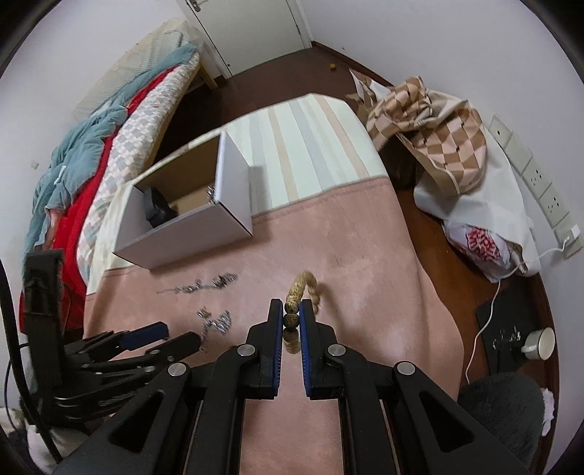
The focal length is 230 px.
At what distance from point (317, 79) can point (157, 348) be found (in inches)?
64.53

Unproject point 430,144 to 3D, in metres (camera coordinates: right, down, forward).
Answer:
(0.412, -0.305, 0.514)

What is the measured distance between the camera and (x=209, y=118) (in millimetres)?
1388

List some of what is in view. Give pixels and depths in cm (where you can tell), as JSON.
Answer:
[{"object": "bead bracelet", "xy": [305, 289]}, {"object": "box", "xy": [234, 190], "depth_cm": 22.6}, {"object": "pink blanket", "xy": [365, 292], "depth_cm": 18.9}]

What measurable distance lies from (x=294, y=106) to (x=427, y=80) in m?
0.733

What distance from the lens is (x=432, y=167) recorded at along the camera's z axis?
1.448 feet

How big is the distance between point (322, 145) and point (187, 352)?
281 mm

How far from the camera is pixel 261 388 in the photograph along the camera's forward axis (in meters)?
0.063

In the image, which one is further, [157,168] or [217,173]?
[157,168]

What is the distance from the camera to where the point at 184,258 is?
27.2 cm

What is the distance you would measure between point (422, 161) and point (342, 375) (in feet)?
1.807

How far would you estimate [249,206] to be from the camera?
0.869 feet

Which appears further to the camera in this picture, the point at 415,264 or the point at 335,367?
the point at 415,264

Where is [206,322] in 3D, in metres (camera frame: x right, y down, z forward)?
(-0.091, 0.081, 0.225)

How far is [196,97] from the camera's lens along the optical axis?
5.733ft

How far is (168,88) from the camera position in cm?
83.9

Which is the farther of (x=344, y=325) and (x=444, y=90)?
(x=444, y=90)

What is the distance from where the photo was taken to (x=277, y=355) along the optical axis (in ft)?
0.255
